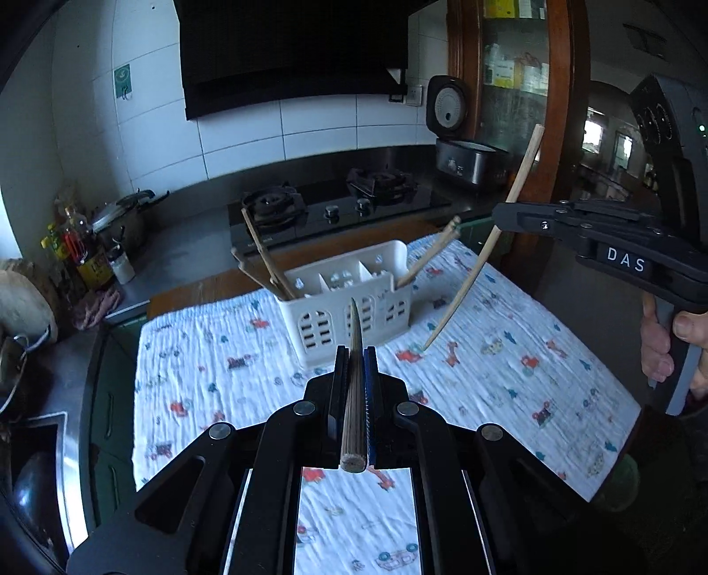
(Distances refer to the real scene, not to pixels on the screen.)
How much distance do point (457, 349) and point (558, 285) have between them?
1699 millimetres

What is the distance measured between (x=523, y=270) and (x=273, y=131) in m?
1.240

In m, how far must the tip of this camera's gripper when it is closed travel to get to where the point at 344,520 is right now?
0.250

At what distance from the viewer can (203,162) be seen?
0.857 m

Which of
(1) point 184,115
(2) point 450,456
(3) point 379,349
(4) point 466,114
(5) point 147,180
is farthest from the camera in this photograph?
(4) point 466,114

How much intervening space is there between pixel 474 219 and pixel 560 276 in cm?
118.1

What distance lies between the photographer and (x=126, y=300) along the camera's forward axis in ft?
1.781

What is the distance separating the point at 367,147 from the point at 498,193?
617mm

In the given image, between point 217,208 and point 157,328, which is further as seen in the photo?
point 217,208

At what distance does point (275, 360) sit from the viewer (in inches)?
16.12

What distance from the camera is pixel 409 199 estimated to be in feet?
3.051

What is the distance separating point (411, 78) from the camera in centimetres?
98.2

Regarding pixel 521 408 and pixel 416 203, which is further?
pixel 416 203

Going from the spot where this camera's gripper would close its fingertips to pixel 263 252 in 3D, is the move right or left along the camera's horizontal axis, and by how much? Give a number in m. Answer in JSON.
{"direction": "left", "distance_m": 0.115}

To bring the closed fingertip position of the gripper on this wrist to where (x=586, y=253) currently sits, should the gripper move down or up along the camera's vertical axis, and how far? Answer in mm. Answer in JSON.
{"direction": "up", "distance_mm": 50}

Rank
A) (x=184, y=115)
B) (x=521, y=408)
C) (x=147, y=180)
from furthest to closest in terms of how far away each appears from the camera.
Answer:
1. (x=147, y=180)
2. (x=184, y=115)
3. (x=521, y=408)

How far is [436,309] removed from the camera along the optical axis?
48.5 cm

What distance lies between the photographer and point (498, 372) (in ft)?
1.217

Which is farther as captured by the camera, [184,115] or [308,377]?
[184,115]

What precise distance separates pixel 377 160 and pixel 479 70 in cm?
70.7

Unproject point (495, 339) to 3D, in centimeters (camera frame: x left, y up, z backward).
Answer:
(-23.8, -9.3, -42.0)

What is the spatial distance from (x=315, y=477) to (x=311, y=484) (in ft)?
0.035

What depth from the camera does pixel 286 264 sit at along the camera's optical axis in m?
0.619

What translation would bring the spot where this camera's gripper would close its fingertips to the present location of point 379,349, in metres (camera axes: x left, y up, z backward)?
(-0.035, -0.066, -0.293)

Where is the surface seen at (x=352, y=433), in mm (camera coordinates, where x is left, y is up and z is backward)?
(1, -41, -69)

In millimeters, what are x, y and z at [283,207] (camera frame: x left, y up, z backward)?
(234, 250, -822)

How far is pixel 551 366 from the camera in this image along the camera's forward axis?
36.4cm
